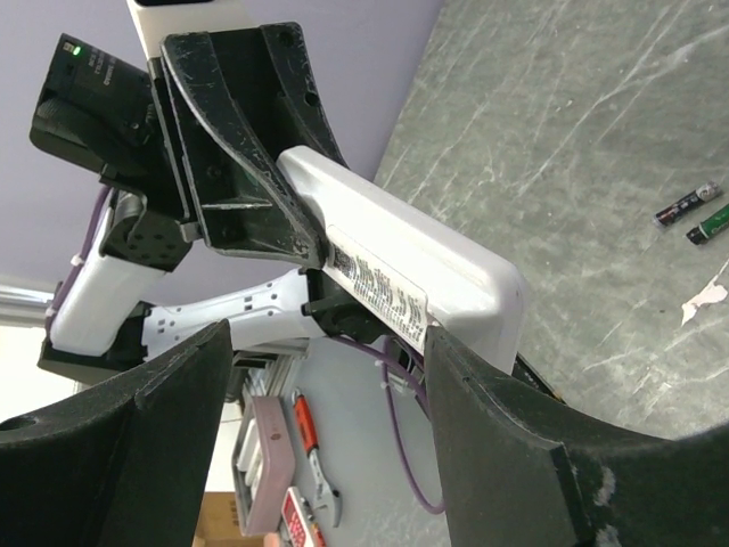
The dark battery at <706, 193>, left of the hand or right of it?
Right.
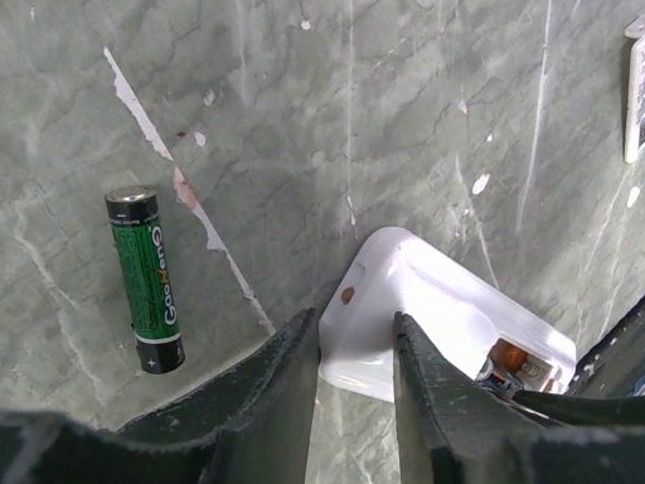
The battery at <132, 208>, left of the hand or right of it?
Left.
